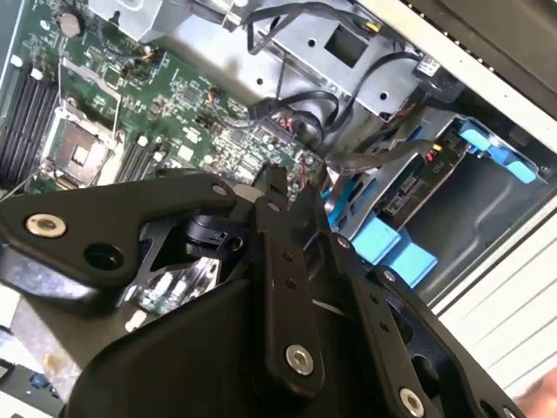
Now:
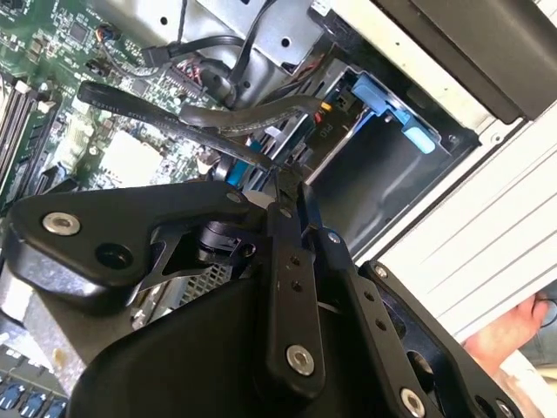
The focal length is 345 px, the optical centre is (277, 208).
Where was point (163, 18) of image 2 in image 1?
[259, 79]
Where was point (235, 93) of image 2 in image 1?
[320, 138]
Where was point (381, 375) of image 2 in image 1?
on the gripper
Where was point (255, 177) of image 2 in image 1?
[357, 209]
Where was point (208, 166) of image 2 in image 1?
hidden
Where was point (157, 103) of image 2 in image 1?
[251, 149]
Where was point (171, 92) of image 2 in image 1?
[263, 140]
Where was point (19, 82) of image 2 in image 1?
[141, 137]
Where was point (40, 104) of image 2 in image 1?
[156, 154]
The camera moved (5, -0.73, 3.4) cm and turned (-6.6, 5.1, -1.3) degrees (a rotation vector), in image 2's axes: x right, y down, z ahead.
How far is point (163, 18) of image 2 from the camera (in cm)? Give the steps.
Match in image 1: (259, 79)
Lens distortion: small
Corrected for the turn = (259, 79) rotated by (6.6, -5.1, 1.3) degrees = (230, 29)
Shift in x = 230 − 163 = 67 px
Pixels from centre = 230 − 277 = -47 px
Depth = (focal length × move right − pixels from centre × move ahead) / shift = (345 × 5 − (-47) × 3.4) / 67 = (1725 − (-159.8)) / 67 = 1884.8 / 67 = 28.1 cm
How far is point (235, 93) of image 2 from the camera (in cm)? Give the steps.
Match in image 1: (320, 138)
Lens distortion: small
Corrected for the turn = (320, 138) rotated by (6.6, -5.1, 1.3) degrees = (292, 97)
Shift in x = 292 − 235 = 57 px
Pixels from centre = 292 − 277 = 15 px
Depth = (focal length × move right − pixels from centre × move ahead) / shift = (345 × 5 − 15 × 3.4) / 57 = (1725 − 51) / 57 = 1674 / 57 = 29.4 cm
